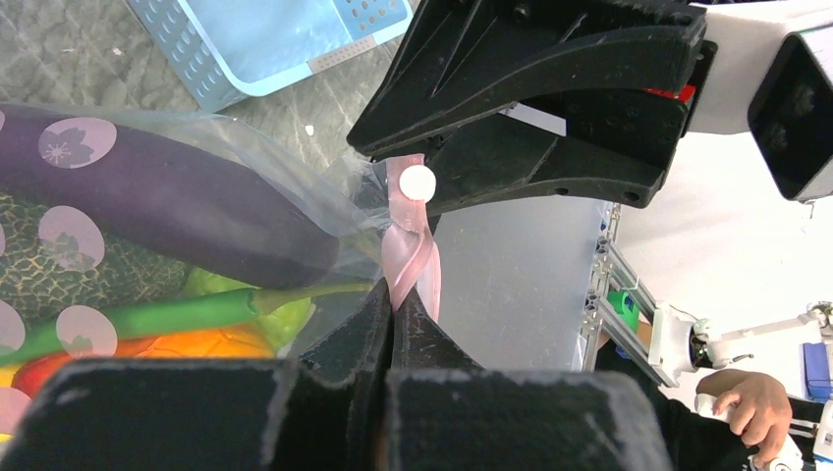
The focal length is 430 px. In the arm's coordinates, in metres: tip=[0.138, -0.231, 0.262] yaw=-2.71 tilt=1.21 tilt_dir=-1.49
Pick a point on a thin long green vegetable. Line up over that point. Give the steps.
Thin long green vegetable: at (233, 308)
Going straight down, the gripper lands at: (195, 300)
Gap right in the picture ≈ -0.012 m, ignoring height (the point only appears right of the landing spot because of the viewpoint)
Gap up in the picture ≈ -0.008 m
Picture right, in the arm's axes = (cos(yaw), sin(yaw)) = (cos(-2.71), sin(-2.71)) = (-0.908, -0.418)
Picture up, in the arm's axes = (-sin(yaw), cos(yaw)) = (0.418, -0.908)
Move = gap right * picture right + gap up * picture up = -0.012 * (-0.908, -0.418) + (-0.008) * (0.418, -0.908) = (0.008, 0.012) m
Goal = tip + move = (0.138, -0.231) + (0.008, 0.012) = (0.146, -0.219) m
Length of the move = sqrt(0.008^2 + 0.012^2) = 0.014 m
Lined up before the move (within 0.02 m)? 0.014 < 0.02, so yes
